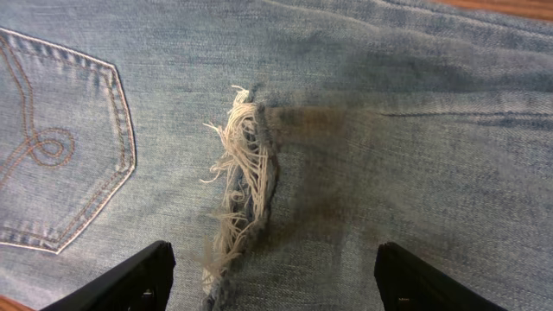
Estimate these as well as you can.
If one sentence says the stitched back pocket is not left of centre and another says the stitched back pocket is not right of centre, which sentence is correct, the first or the second?
=> the second
Would you be wrong to say the stitched back pocket is in neither the centre nor the right of the picture?
=> no
